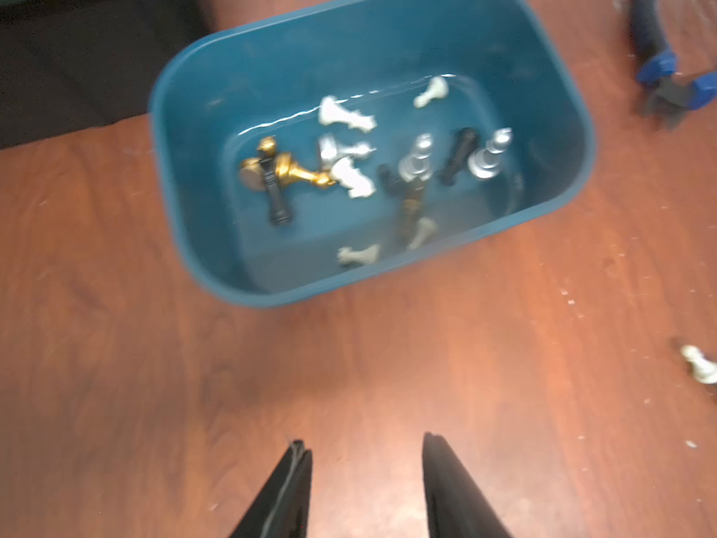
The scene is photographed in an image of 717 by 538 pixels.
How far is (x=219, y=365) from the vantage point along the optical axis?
0.701ft

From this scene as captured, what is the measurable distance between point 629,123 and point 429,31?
0.183m

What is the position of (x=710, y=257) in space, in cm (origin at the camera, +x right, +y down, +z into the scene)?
(26.9, -0.8, 21.7)

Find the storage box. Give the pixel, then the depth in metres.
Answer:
(272, 56), 0.207 metres

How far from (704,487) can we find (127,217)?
0.442 m

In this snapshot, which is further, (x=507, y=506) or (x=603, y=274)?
(x=603, y=274)

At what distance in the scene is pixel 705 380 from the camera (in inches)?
7.67

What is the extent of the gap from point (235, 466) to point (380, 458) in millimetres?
95

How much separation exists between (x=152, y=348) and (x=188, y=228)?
0.321ft

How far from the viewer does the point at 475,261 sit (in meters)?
0.226

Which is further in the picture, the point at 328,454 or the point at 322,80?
the point at 322,80

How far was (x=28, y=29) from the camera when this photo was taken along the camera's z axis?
6.80 inches

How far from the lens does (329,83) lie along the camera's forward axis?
0.237m

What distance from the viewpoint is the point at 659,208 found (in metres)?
0.227

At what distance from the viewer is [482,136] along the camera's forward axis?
24.4 cm

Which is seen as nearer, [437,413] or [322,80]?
[437,413]

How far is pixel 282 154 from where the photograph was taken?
0.222 m

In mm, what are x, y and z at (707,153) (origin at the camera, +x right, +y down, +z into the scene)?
(287, -89, 235)
